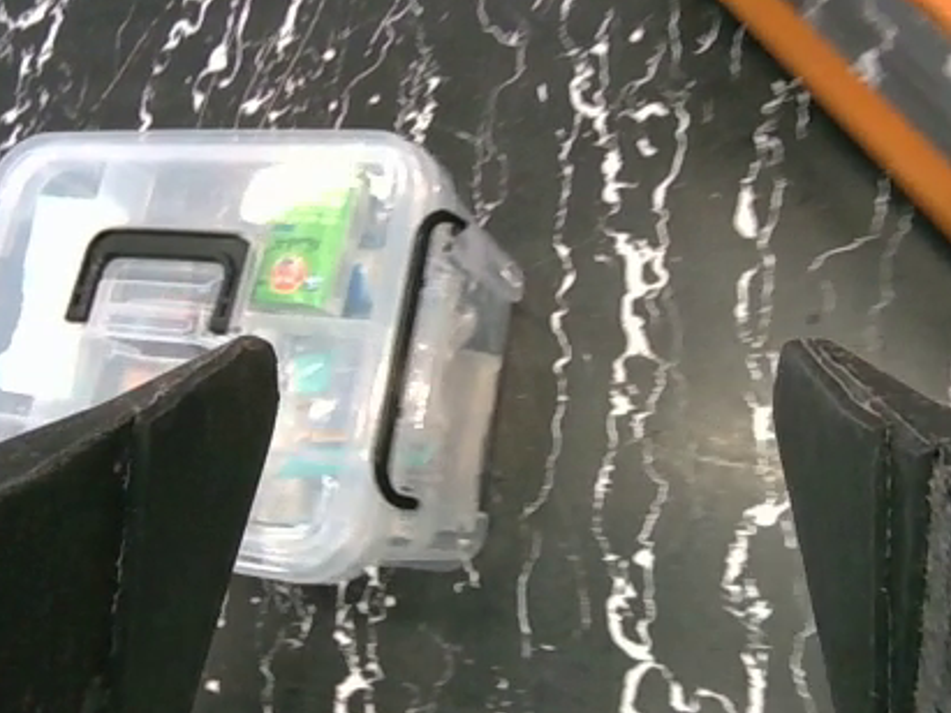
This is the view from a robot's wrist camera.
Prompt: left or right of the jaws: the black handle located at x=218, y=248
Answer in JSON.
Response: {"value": "left"}

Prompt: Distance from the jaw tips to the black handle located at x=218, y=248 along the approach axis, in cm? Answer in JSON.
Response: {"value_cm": 14.7}

